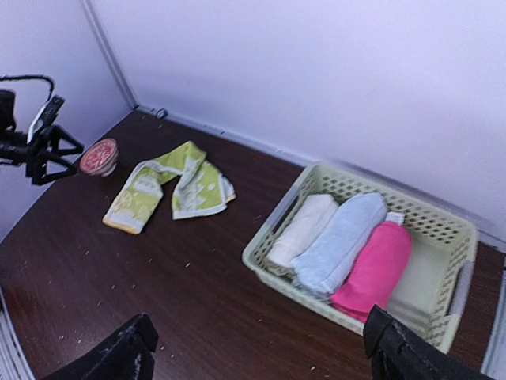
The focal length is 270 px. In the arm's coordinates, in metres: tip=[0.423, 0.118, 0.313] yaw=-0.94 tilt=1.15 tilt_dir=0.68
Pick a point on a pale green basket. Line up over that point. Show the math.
Pale green basket: pixel (428, 301)
Where the gripper would land: (287, 371)
Error right in the image ≈ 0.224 m
Error up in the image ≈ 0.071 m
Image right, in the arm's axes = (cos(yaw), sin(yaw)) = (cos(-0.94), sin(-0.94)) = (0.590, -0.808)
Image up, in the arm's axes = (-sin(yaw), cos(yaw)) = (0.808, 0.590)
Move = error right · image right + error up · image up = 0.224 · (0.590, -0.808) + 0.071 · (0.808, 0.590) = (0.190, -0.139) m
Target = tip + move = (0.423, 0.118) + (0.190, -0.139) = (0.613, -0.021) m
Length of the move = √(0.190² + (-0.139)²) = 0.235 m
Lined up before the move (within 0.02 m)? 0.235 ≥ 0.02, so no
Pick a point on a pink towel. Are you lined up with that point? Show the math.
Pink towel: pixel (382, 261)
Where the gripper would land: (287, 371)
Error right in the image ≈ 0.139 m
Error up in the image ≈ 0.124 m
Image right, in the arm's axes = (cos(yaw), sin(yaw)) = (cos(-0.94), sin(-0.94)) = (0.590, -0.808)
Image up, in the arm's axes = (-sin(yaw), cos(yaw)) = (0.808, 0.590)
Move = error right · image right + error up · image up = 0.139 · (0.590, -0.808) + 0.124 · (0.808, 0.590) = (0.182, -0.039) m
Target = tip + move = (0.423, 0.118) + (0.182, -0.039) = (0.605, 0.079) m
Length of the move = √(0.182² + (-0.039)²) = 0.186 m
Lined up (within 0.02 m)? 0.186 ≥ 0.02, so no
